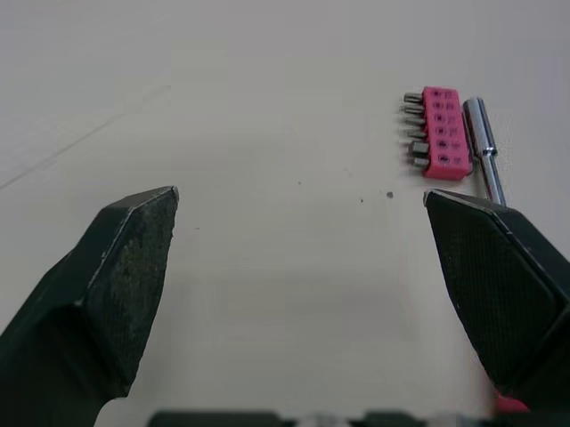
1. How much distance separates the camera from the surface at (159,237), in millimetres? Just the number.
84
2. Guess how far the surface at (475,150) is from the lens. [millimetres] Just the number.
160
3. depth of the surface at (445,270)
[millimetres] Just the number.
89
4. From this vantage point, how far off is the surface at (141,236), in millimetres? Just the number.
72
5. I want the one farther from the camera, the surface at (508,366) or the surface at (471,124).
surface at (471,124)
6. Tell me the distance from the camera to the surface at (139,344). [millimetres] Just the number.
71
